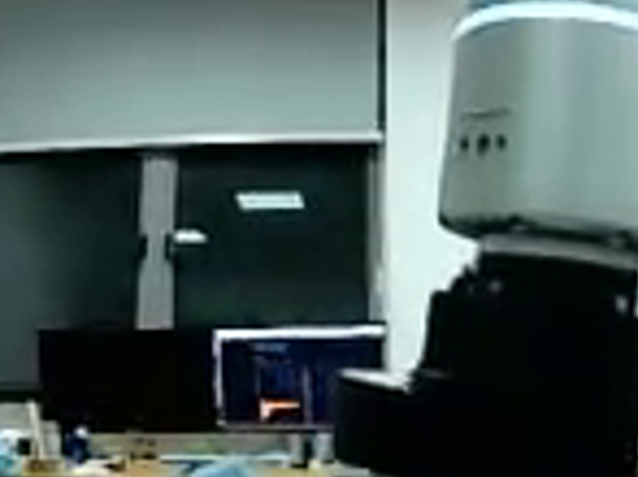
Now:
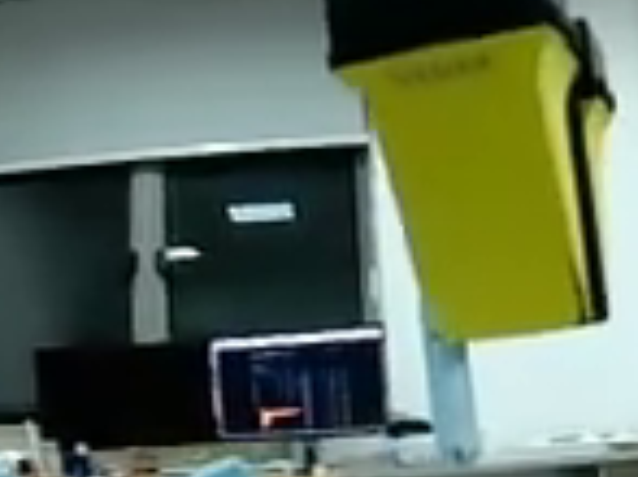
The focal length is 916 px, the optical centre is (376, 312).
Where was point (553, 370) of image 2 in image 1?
hidden
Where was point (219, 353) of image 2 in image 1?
[222, 342]
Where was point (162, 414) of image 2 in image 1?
[163, 400]
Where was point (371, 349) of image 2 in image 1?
[372, 346]
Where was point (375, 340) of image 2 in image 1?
[377, 337]
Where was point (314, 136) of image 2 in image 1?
[327, 131]
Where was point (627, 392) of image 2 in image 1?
hidden
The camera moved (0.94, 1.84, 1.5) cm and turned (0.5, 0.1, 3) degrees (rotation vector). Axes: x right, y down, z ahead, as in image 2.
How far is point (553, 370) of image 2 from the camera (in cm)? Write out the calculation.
Match in image 1: hidden, so can't triangulate
Depth ~ 299.4 cm
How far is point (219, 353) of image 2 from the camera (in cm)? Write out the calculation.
Match in image 1: (222, 342)
Lens distortion: small
Without the rotation = (222, 342) rotated by (-0.5, -0.1, -3) degrees = (222, 358)
Disparity in y = 358 - 353 = 5 px, too small to triangulate
Depth ~ 276.2 cm
